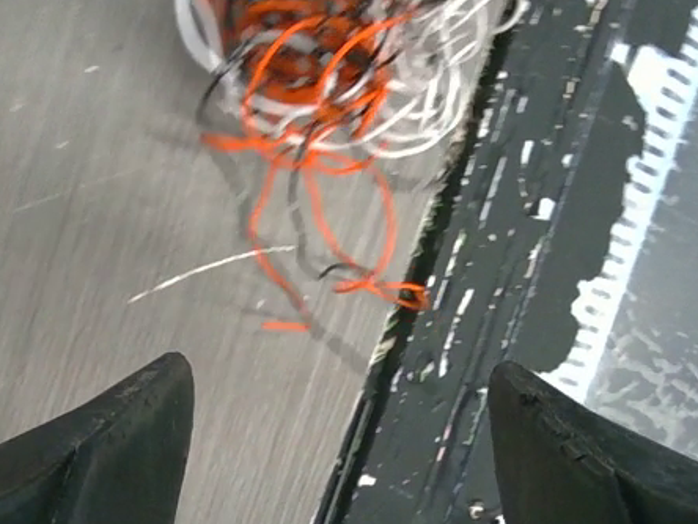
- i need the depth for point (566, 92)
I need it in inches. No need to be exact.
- Around 15 inches.
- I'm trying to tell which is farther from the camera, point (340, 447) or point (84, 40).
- Point (340, 447).
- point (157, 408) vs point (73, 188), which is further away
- Point (73, 188).
